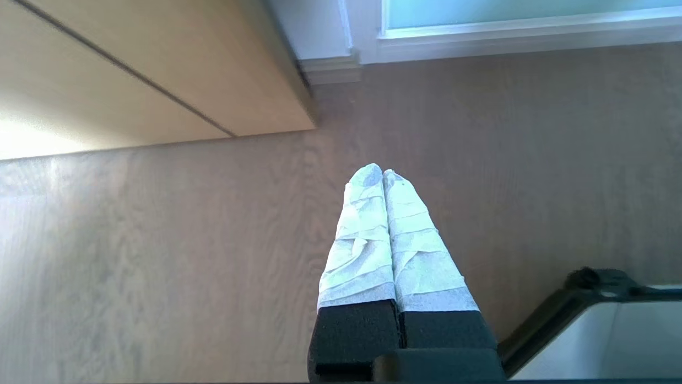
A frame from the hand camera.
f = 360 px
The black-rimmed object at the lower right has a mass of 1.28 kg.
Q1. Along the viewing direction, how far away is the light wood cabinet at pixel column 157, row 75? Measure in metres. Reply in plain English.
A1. From where the picture was taken, the light wood cabinet at pixel column 157, row 75 is about 0.411 metres away.

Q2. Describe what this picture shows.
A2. A gripper with two fingers wrapped in white tape points over a brownish wood-grain floor, with a light wood cabinet at the upper left, white trim at the top and a black-rimmed object at the lower right.

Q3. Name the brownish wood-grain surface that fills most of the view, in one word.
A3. Floor

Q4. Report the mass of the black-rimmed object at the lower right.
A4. Its mass is 1.28 kg.

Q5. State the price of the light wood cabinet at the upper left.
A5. Can't tell from the photo.

